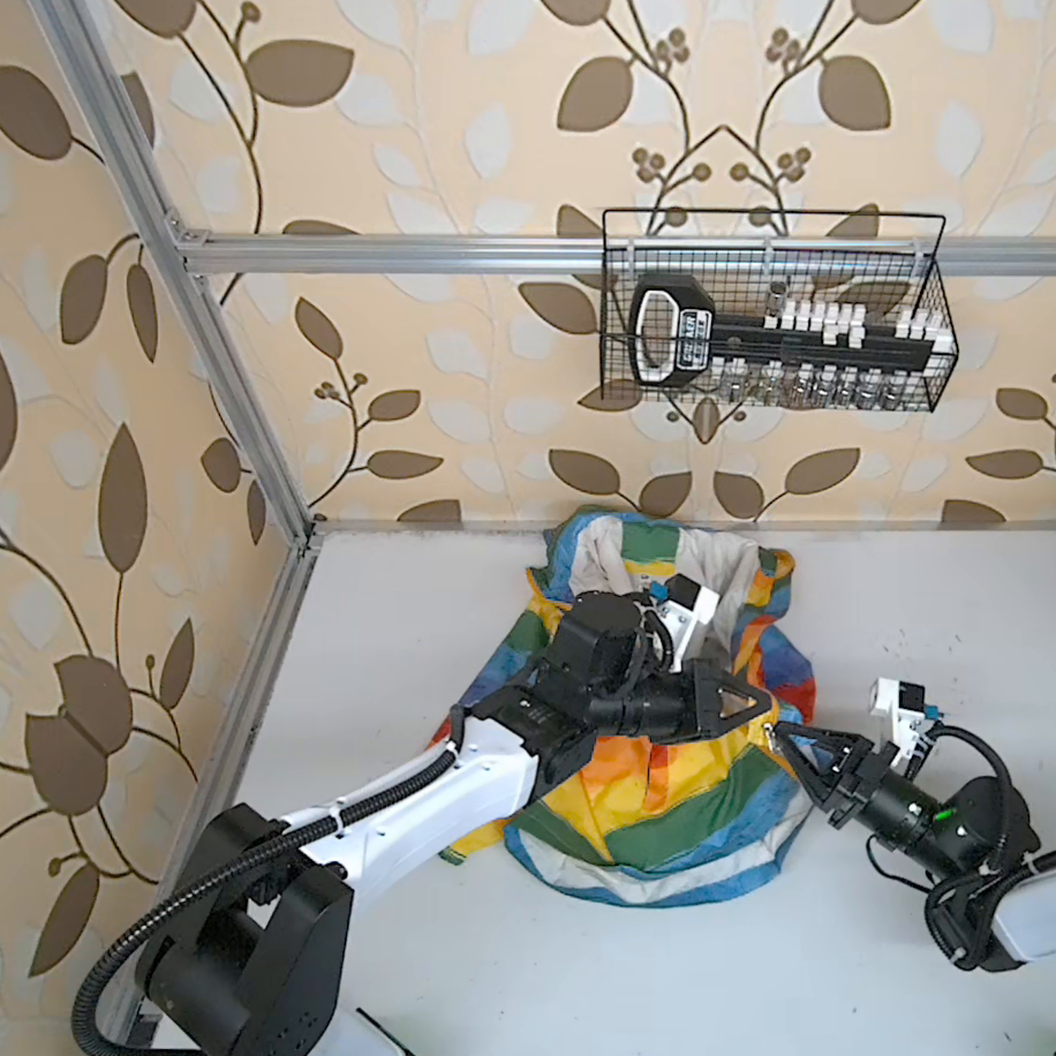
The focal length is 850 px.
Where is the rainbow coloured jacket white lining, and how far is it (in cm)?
(716, 817), 92.4 cm
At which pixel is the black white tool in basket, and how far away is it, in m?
(676, 331), 0.844 m
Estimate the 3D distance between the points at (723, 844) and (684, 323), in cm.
53.8
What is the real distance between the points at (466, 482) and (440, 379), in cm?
17.2
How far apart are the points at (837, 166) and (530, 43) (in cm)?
32.2
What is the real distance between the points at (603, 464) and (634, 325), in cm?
35.6
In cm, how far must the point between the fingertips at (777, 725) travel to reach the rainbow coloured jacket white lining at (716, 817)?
18.3
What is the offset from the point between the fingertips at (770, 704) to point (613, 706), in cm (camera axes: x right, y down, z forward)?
-14.0, -0.9, -9.0
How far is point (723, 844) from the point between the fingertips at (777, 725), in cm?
18.5
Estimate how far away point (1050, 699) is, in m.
1.04
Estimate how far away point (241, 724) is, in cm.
106.6
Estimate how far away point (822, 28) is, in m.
0.78
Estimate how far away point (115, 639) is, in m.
0.87
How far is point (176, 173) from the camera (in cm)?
88.7
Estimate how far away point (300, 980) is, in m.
0.44
